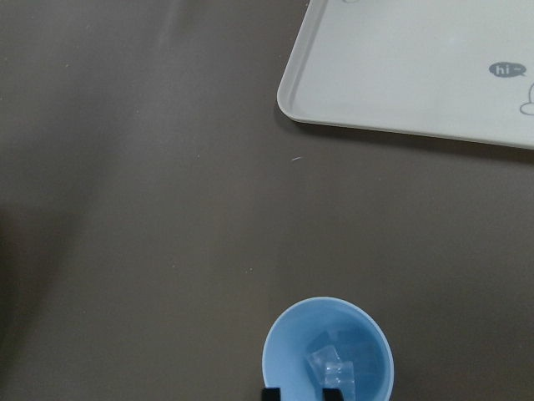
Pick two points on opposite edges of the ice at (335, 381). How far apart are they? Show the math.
True span ≈ 2.1 cm
Edges: (324, 381), (354, 381)
Span in pixels = 354 - 324 = 30 px
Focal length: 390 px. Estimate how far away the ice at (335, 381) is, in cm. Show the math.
Depth = focal length × true span / span in pixels = 390 × 2.1 / 30 = 27.3 cm
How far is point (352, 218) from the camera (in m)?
0.337
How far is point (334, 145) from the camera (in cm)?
36.8
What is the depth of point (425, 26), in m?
0.382
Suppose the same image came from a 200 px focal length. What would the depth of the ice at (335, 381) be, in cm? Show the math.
Depth = focal length × true span / span in pixels = 200 × 2.1 / 30 = 14.0 cm
